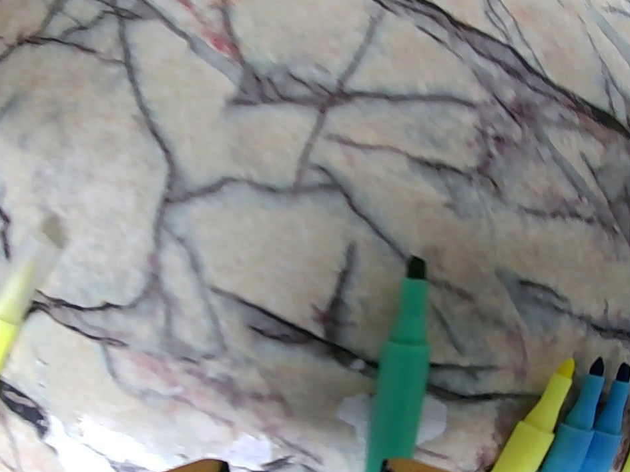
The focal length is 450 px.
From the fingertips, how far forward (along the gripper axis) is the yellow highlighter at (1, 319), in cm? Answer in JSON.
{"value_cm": 4.3}
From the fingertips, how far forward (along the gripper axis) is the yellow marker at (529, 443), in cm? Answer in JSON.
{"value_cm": 1.6}
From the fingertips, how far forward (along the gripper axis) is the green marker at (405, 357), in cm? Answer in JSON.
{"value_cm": 3.6}
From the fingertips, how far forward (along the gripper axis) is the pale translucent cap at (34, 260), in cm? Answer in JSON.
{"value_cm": 6.2}
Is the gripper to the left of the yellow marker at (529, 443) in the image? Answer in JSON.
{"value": true}
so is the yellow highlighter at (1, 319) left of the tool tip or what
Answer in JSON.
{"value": true}
